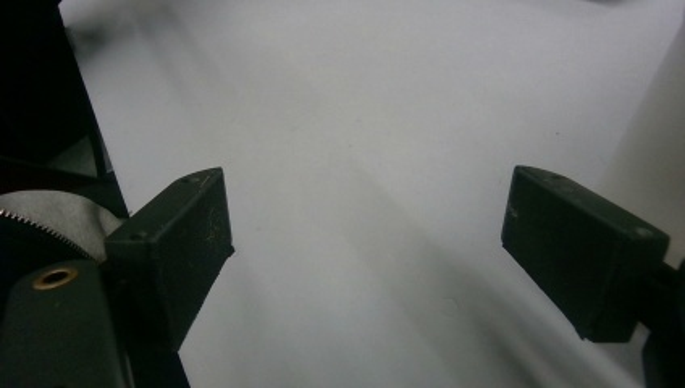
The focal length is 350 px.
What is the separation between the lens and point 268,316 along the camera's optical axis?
148 millimetres

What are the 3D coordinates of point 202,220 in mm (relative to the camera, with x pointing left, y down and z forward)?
(34, 7, 85)

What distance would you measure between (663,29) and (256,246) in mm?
215

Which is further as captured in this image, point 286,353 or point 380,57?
point 380,57

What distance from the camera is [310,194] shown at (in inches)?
6.82

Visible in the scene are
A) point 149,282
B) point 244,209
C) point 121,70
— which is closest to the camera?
point 149,282

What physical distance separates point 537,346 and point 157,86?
0.927 feet

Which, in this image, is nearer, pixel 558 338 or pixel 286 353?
pixel 558 338

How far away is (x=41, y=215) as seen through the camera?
0.223 m

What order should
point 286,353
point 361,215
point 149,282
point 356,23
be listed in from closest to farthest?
point 149,282 < point 286,353 < point 361,215 < point 356,23

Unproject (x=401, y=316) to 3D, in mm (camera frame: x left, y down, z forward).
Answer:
(-23, 46, 133)

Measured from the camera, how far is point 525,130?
6.17 inches

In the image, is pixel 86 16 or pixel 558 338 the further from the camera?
pixel 86 16

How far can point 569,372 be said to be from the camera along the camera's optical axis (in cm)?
11.0

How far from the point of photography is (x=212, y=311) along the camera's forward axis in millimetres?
156

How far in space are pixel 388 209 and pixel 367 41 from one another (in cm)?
12.0

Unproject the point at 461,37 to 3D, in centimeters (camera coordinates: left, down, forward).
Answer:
(-6.8, -8.8, 19.8)

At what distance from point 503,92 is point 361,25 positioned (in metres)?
0.108

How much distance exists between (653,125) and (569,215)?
10.7 centimetres

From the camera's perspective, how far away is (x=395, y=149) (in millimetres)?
172

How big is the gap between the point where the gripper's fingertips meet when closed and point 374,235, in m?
0.042

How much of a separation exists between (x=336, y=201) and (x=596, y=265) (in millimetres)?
112

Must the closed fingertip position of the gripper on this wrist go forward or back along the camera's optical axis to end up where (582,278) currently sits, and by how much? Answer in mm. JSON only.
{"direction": "back", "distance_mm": 40}

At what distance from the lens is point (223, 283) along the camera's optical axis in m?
0.162

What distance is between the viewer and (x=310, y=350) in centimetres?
13.6

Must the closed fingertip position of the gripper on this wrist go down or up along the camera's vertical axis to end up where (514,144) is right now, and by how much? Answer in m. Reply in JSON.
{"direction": "up", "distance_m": 0.028}

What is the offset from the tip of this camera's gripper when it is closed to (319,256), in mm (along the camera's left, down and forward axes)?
(19, 21, 43)
